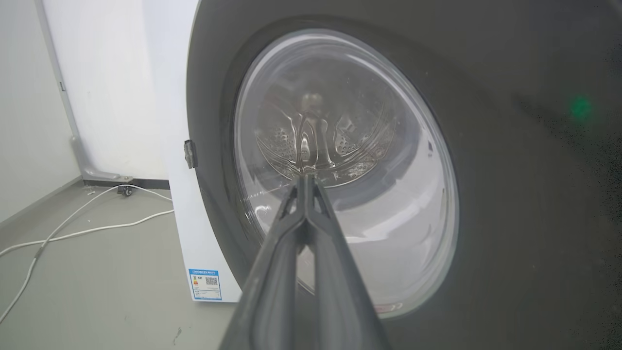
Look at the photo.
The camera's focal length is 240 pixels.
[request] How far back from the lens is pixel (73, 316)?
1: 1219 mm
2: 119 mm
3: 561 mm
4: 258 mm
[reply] 3
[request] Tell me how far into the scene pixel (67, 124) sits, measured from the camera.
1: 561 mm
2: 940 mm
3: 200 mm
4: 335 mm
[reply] 2
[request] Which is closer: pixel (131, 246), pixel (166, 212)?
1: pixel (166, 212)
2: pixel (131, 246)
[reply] 2
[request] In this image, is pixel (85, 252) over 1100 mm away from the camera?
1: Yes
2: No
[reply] 2
